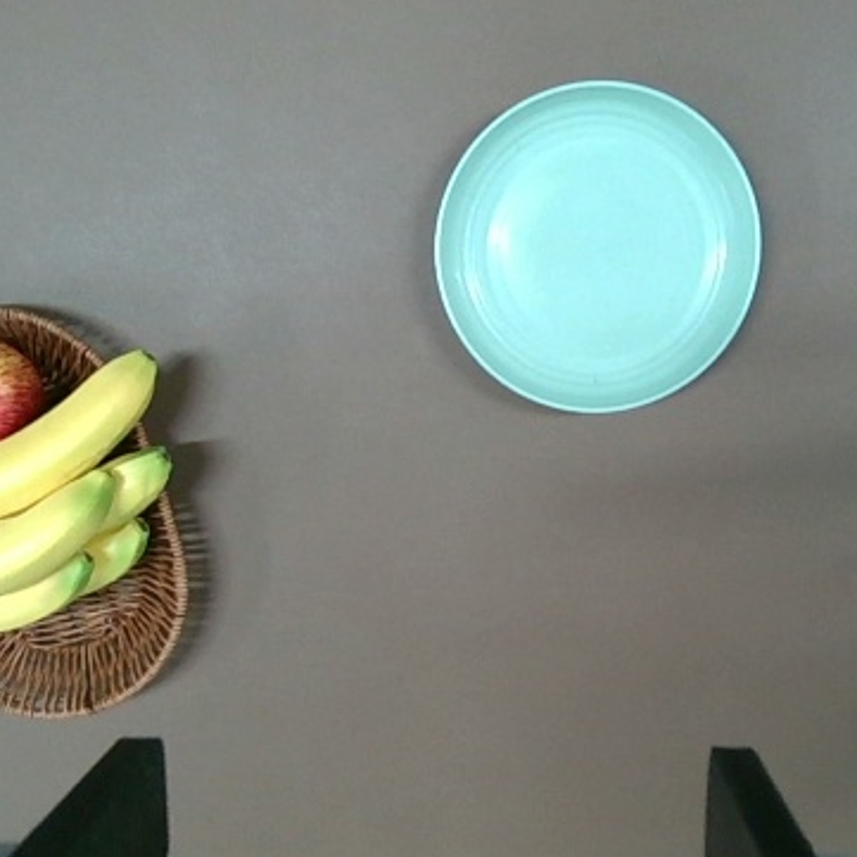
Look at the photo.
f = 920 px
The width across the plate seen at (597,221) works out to 0.198m.
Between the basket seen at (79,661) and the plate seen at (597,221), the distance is 0.452m.
